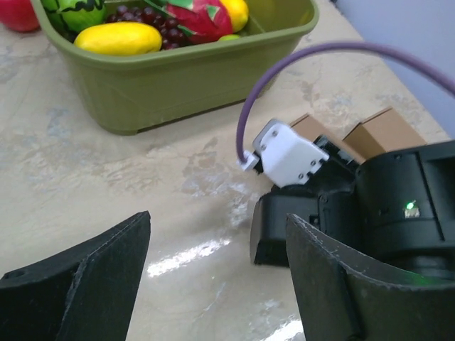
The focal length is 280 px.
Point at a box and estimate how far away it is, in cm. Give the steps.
Location: (384, 133)
Endpoints: (344, 141), (410, 125)
Span in the image = sqrt((410 - 344)^2 + (141 - 125)^2) = 68 px
True span ≈ 12.5 cm
Depth = focal length * true span / span in the image = 280 * 12.5 / 68 = 51.5 cm
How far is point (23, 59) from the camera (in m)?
0.452
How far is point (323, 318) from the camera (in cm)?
8.9
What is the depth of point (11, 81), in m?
0.428
